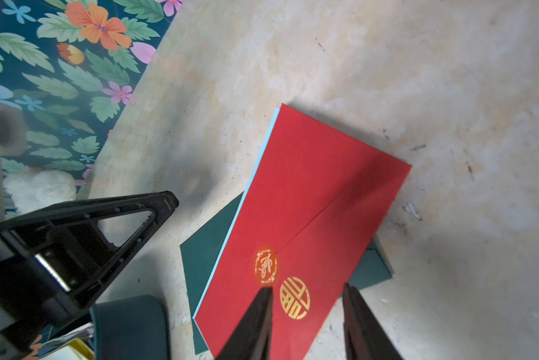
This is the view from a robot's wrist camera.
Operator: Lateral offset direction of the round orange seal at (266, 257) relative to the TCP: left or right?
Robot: It's left for the round orange seal at (266, 257).
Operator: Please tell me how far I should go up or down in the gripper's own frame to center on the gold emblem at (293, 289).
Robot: The gripper's vertical error to the gold emblem at (293, 289), expressed in its own frame, is 44 millimeters down.
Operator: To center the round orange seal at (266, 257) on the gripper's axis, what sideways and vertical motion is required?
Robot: The gripper should go 28 millimeters left and 37 millimeters down.
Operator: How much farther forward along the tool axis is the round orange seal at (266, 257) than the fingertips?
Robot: Around 60 millimeters to go.
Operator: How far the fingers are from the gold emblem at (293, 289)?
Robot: About 59 millimeters.
